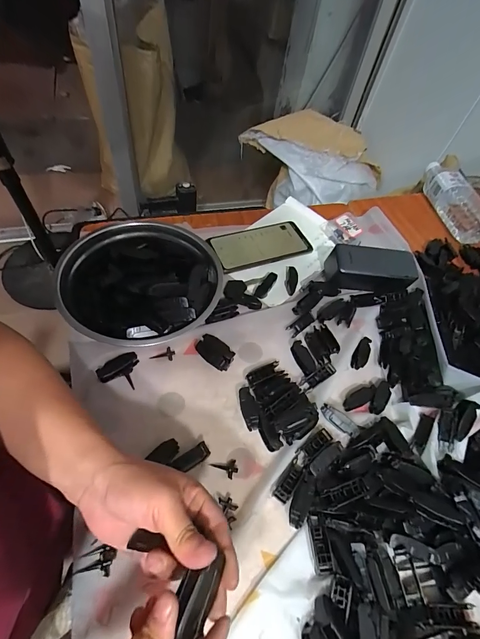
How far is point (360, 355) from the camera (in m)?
0.451
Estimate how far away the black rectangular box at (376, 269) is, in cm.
51.6
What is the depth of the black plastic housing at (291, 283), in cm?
51.6
